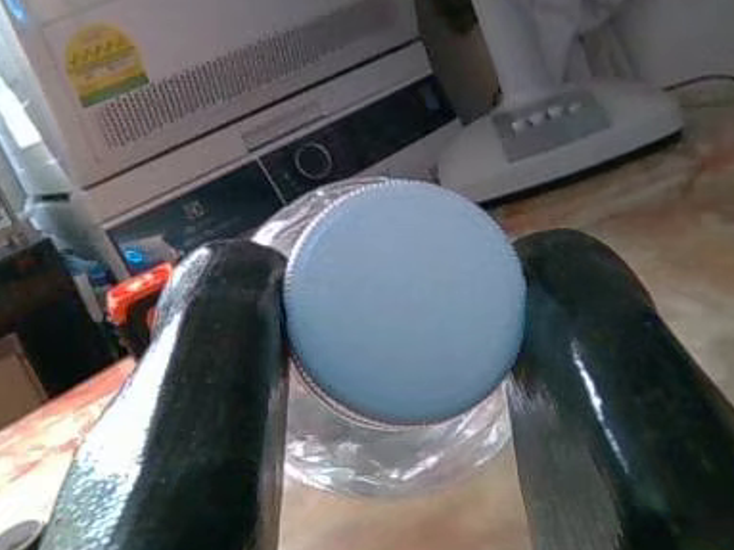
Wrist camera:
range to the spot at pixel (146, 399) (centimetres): 7
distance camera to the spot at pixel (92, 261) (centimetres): 99
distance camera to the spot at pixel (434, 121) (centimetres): 110
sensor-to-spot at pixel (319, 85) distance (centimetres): 102
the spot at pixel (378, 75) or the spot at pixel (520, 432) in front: spot at pixel (520, 432)
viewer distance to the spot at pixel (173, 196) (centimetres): 94
